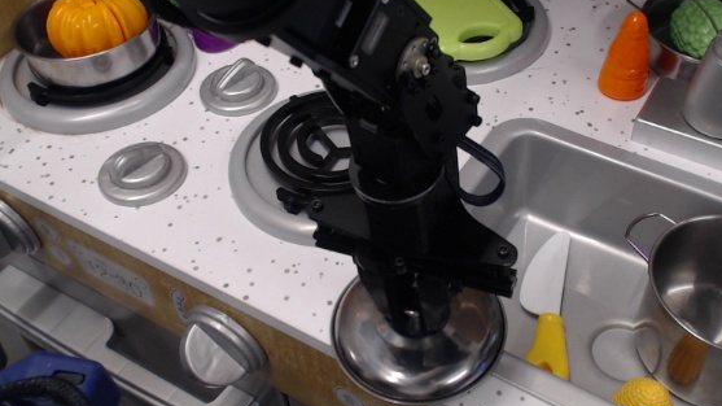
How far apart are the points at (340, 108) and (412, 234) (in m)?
0.066
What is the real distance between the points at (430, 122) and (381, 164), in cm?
3.2
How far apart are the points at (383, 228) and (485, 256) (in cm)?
4.6
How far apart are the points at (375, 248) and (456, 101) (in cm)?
10.5
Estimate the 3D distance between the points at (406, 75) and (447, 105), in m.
0.037
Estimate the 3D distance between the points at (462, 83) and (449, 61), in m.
0.010
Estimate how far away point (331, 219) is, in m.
0.365
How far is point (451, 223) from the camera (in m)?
0.357
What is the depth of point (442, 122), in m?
0.295
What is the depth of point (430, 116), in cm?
28.5
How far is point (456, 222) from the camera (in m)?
0.357
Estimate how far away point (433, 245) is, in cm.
35.0
